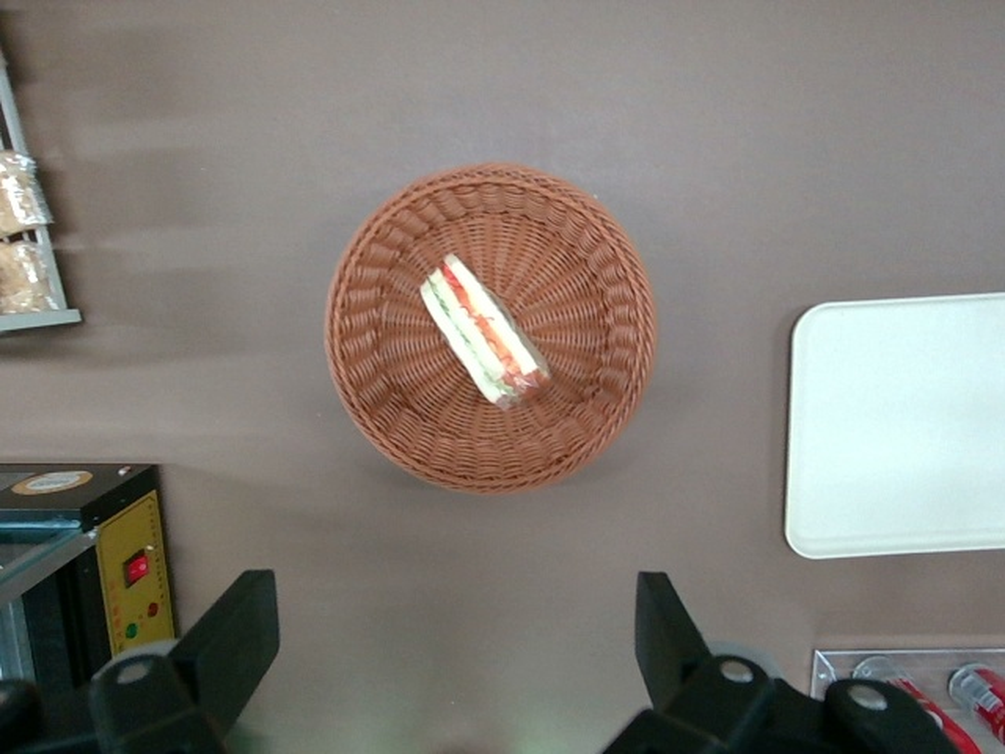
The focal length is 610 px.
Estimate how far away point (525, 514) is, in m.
0.631
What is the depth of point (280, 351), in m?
0.598
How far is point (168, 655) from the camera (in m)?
0.111
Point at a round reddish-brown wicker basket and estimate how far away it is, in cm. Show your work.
Location: (539, 242)
Edges: (489, 164), (489, 492)
Apparent span = 492 - 164 = 328 px
Actual span ≈ 29.0 cm
Distance = focal length × actual span / apparent span = 610 × 29.0 / 328 = 53.9 cm
